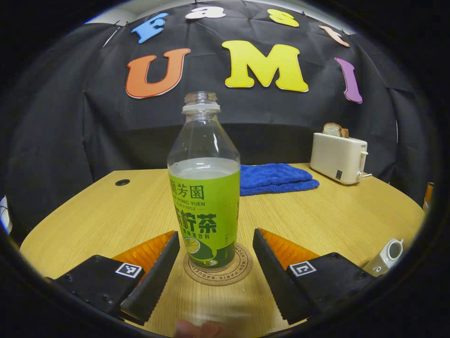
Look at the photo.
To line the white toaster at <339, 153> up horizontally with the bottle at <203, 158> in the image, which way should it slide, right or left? left
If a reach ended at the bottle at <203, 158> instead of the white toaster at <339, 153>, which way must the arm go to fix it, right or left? right
